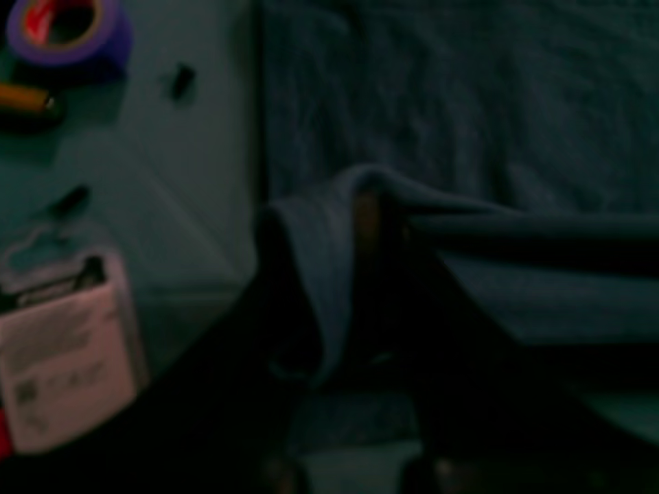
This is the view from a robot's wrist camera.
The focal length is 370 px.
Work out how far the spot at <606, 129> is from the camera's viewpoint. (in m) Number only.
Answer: 0.178
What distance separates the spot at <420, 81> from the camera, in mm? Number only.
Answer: 185
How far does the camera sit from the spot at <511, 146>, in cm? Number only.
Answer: 17.8
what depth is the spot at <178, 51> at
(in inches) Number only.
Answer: 7.6
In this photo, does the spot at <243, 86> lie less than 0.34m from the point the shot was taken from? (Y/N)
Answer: Y
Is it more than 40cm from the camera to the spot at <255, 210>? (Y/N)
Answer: N
